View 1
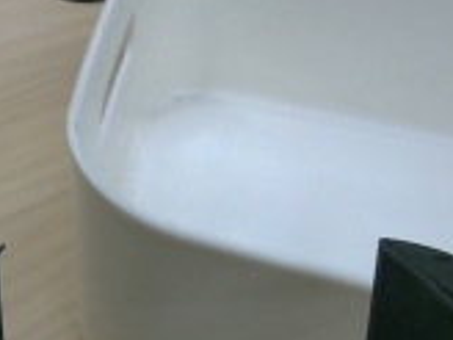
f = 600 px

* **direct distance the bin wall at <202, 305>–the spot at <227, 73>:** 19.4 cm
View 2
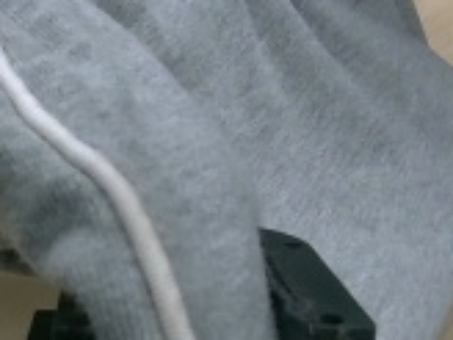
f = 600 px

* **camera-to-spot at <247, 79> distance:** 18.6 cm
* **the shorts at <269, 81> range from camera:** 19.1 cm
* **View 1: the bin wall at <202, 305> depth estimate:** 16.2 cm
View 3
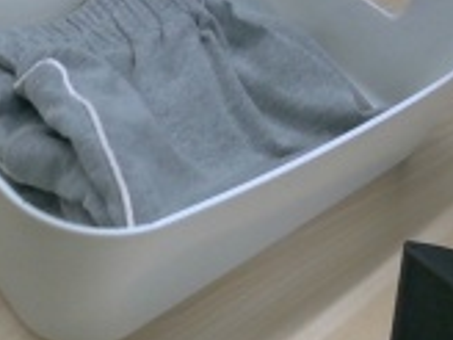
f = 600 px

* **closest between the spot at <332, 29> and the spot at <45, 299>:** the spot at <45, 299>
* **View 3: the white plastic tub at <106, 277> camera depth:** 18.9 cm
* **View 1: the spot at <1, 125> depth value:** 28.5 cm
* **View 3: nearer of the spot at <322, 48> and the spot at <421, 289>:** the spot at <421, 289>
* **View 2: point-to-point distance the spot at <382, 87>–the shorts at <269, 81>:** 4.6 cm
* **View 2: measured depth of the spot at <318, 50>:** 20.5 cm
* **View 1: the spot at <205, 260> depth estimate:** 14.7 cm
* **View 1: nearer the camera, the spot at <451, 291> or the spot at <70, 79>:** the spot at <451, 291>
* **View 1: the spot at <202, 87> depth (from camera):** 33.5 cm
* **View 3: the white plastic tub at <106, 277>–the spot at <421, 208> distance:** 21.8 cm
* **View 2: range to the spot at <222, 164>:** 8.8 cm
